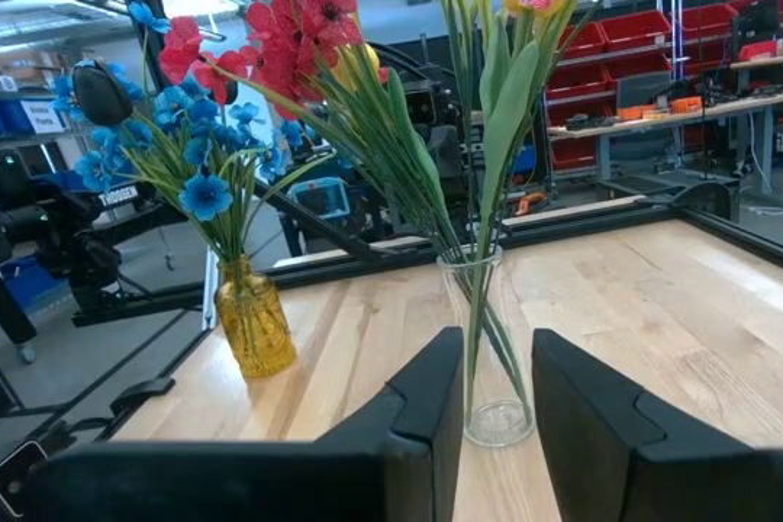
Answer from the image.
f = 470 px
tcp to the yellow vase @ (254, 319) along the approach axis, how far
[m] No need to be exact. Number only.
0.34
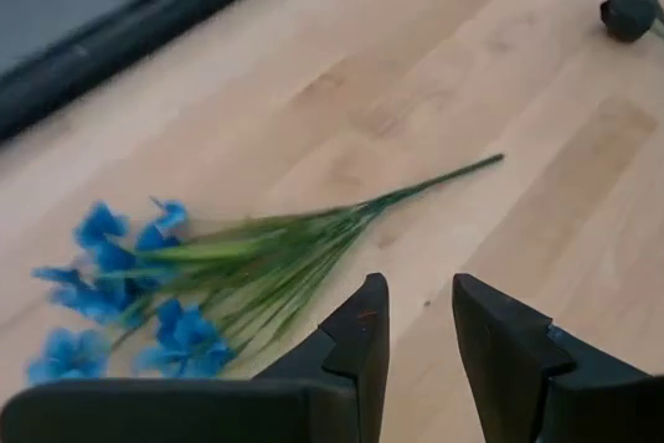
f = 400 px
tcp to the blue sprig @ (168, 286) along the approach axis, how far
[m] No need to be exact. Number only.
0.14
